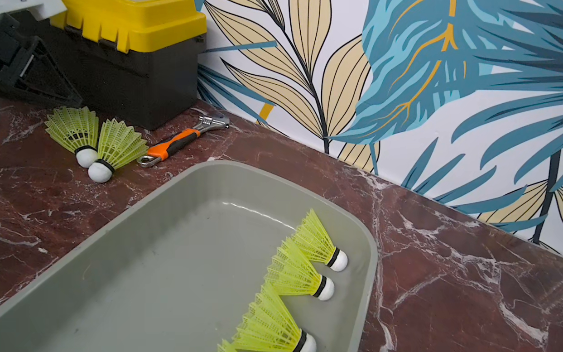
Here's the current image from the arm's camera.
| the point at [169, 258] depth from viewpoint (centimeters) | 36.4 |
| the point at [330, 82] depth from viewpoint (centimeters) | 58.4 |
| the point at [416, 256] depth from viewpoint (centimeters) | 43.4 |
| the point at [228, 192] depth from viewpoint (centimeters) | 44.0 |
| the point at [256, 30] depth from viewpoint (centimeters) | 60.4 |
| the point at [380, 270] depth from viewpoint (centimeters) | 40.3 |
